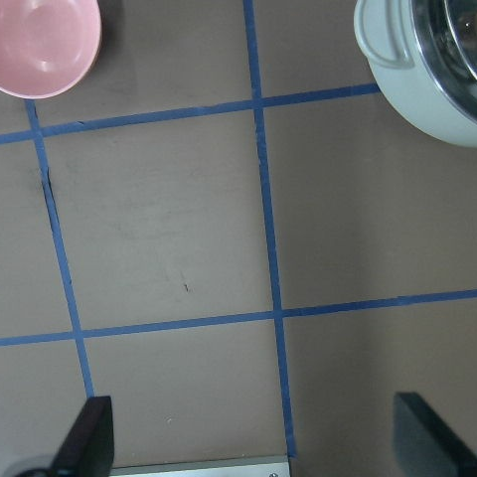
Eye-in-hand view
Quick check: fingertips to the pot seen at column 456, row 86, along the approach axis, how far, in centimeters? Roughly 21 cm ahead of the tips.
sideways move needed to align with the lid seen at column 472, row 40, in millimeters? My estimate is 225 mm to the right.
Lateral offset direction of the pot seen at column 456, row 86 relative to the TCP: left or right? Right, no doubt.
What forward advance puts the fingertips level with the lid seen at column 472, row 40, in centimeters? About 28 cm.
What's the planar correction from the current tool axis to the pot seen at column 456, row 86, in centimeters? Shift 17 cm to the right and 15 cm up.
